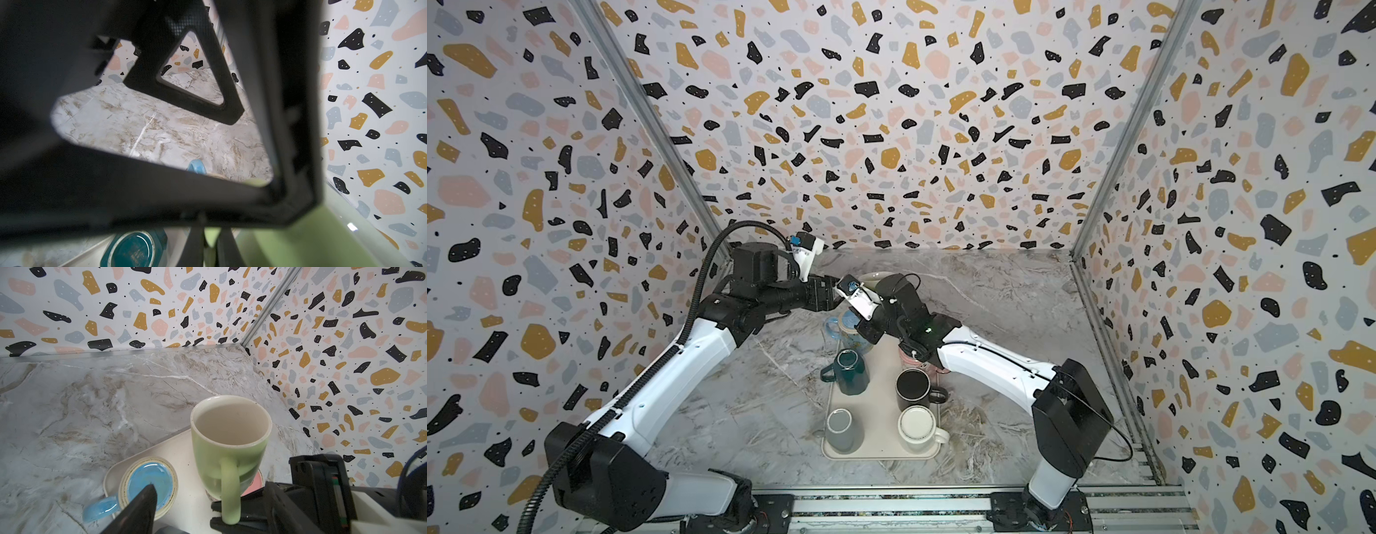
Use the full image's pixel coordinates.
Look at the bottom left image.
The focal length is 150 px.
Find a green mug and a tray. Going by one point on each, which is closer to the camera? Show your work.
Green mug: at (228, 449), depth ≈ 12.3 cm
Tray: at (182, 444), depth ≈ 39.3 cm
Comparison: 12.3 < 39.3
Answer: green mug
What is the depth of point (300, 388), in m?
0.71
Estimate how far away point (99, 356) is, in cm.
41.6
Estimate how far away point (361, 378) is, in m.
0.56
